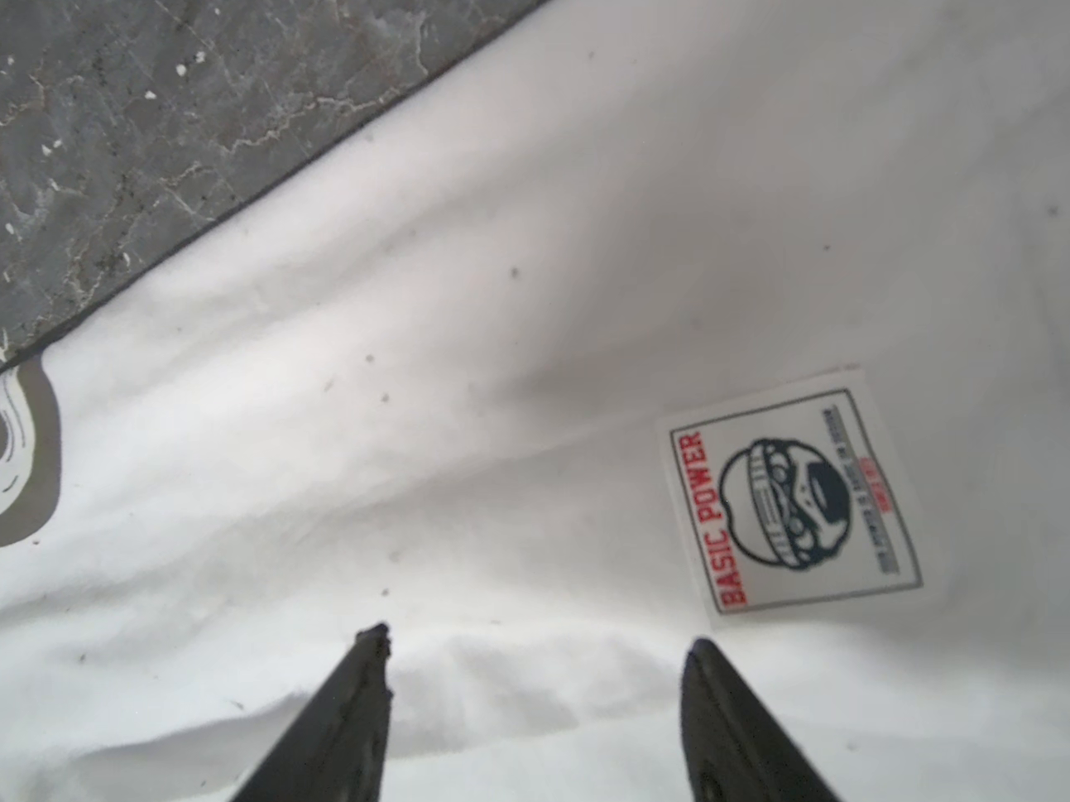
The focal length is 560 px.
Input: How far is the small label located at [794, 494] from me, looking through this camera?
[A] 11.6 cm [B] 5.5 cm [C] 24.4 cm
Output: A
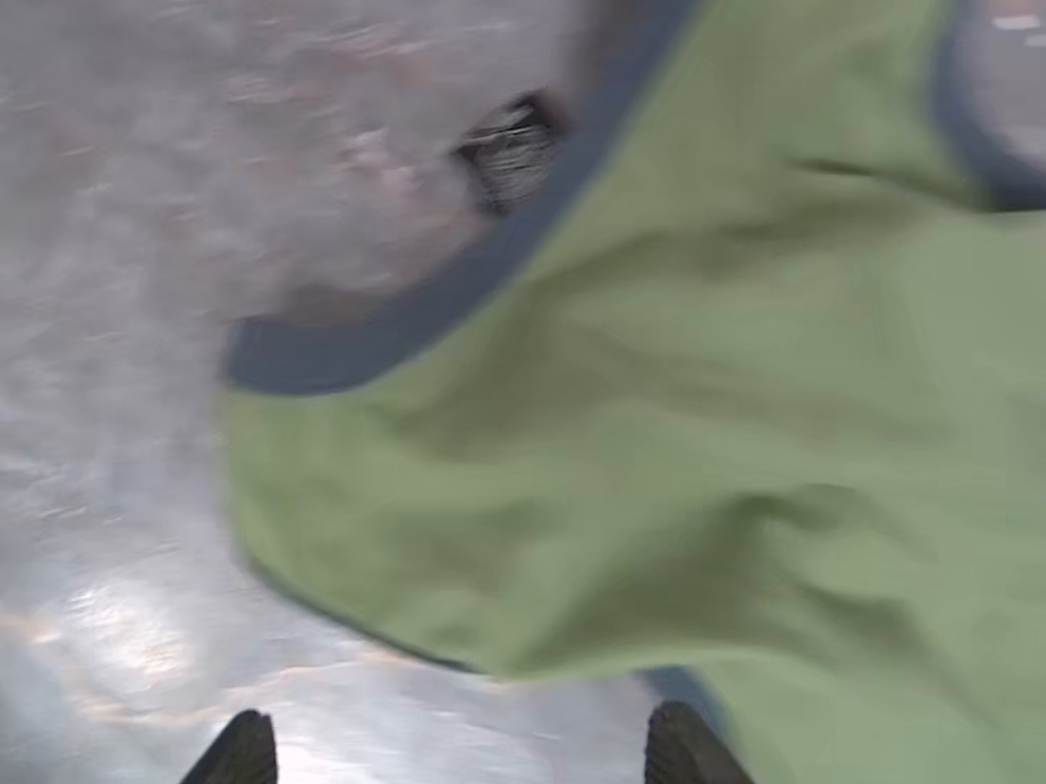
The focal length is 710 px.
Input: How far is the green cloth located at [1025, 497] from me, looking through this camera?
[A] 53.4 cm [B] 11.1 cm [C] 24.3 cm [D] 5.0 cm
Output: C
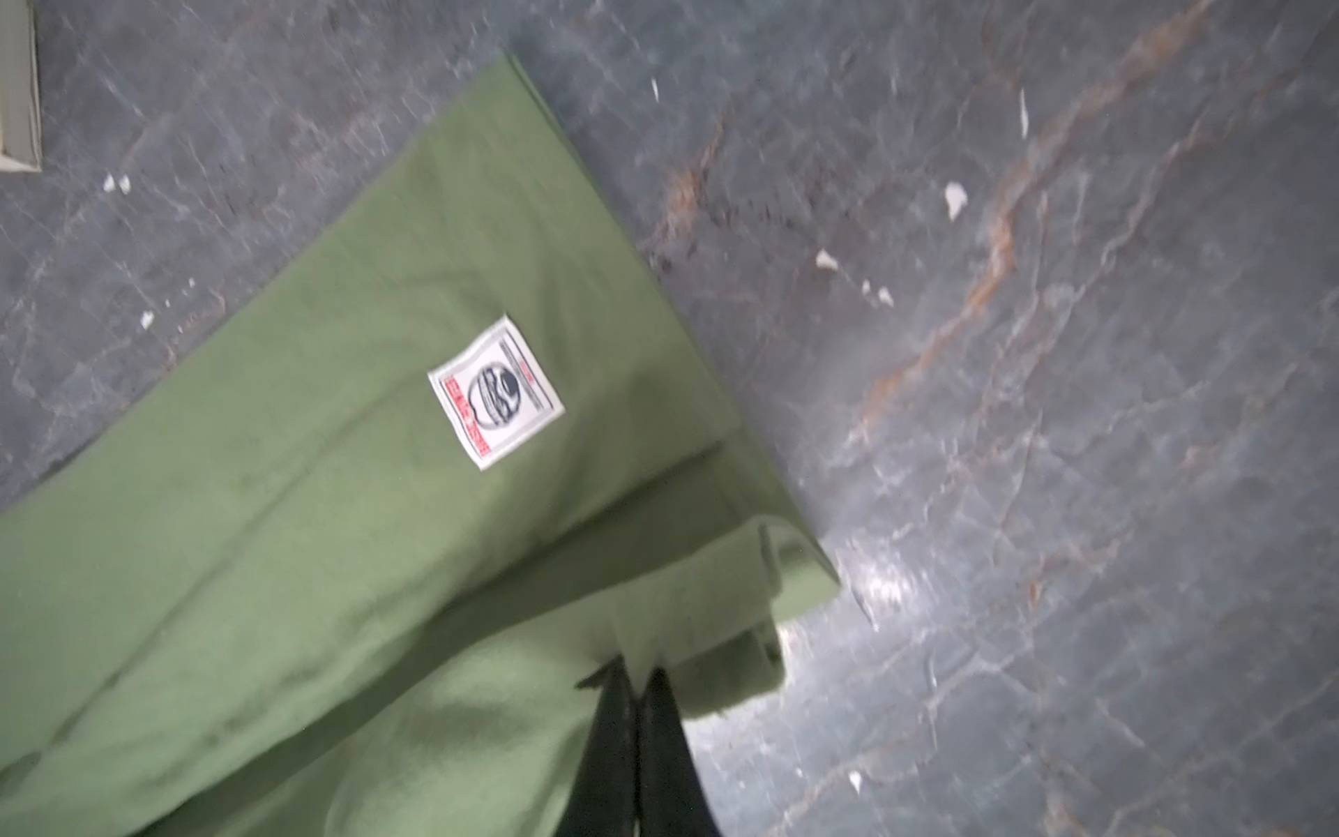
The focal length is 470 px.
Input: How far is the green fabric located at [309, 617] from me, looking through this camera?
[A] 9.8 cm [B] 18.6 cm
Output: B
